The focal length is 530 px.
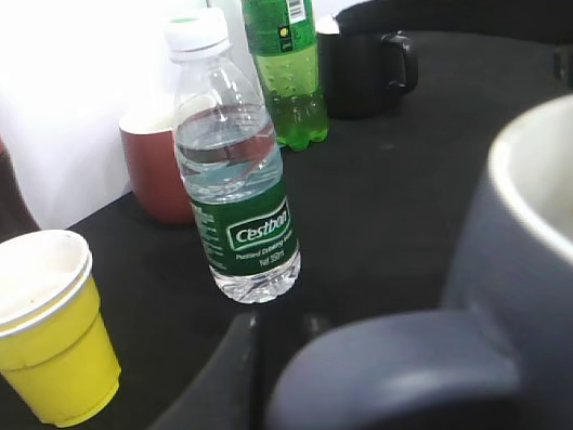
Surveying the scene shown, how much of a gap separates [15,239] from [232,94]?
0.134 metres

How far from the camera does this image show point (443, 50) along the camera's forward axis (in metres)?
0.605

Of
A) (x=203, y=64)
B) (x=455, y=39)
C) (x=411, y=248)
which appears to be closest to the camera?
(x=203, y=64)

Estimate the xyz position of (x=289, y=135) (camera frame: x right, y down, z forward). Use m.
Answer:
(0.003, -0.069, 0.465)

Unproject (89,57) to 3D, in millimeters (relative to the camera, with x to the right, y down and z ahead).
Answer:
(-153, -122, 411)

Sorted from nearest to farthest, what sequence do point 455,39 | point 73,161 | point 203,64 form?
point 203,64 → point 73,161 → point 455,39

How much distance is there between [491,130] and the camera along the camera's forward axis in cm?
43.7

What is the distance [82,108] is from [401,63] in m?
0.271

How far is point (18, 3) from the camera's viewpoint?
364mm

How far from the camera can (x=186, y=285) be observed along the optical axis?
338 millimetres

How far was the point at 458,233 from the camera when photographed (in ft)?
1.104

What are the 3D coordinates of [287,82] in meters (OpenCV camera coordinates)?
(0.001, -0.110, 0.443)

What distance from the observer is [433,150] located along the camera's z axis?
42.8cm

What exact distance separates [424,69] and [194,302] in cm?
38.0

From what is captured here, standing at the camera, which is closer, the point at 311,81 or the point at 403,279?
the point at 403,279

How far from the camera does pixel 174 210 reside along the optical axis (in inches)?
15.30

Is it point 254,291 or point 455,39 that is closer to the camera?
point 254,291

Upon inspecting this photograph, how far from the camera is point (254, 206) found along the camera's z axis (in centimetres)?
27.9

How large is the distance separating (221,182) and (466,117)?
0.909ft

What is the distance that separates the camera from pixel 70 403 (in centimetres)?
25.7

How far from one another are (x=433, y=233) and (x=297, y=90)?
7.05 inches
